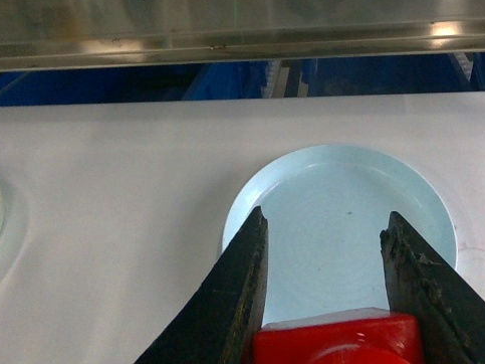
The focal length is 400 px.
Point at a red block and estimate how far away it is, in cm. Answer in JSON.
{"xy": [336, 339], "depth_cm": 6.9}
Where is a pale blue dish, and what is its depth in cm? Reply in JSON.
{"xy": [407, 204], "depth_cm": 35.6}
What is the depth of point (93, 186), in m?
0.410
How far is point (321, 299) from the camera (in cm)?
30.6
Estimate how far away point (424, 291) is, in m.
0.072
